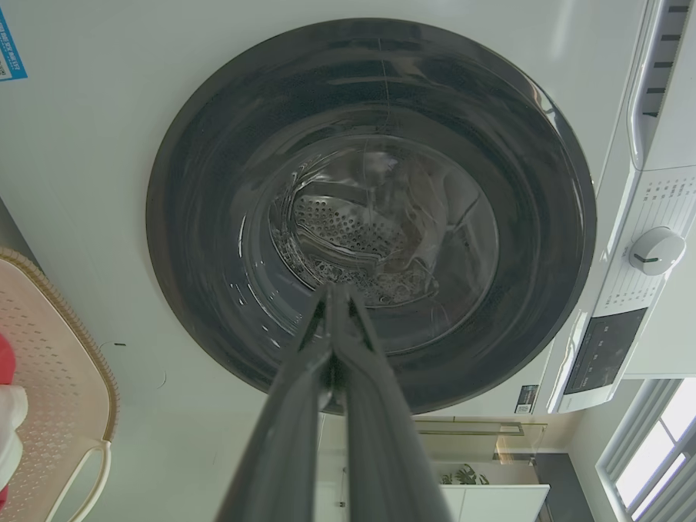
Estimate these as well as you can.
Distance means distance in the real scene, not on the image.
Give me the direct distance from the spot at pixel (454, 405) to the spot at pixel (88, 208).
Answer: 517 millimeters
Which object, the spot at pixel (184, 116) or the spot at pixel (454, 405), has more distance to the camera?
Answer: the spot at pixel (454, 405)
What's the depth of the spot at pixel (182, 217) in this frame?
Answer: 377 millimeters
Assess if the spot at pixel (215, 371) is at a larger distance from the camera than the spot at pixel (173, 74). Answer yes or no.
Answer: yes
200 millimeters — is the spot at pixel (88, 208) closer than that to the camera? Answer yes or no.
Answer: no
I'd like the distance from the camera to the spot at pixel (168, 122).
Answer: 366 millimeters
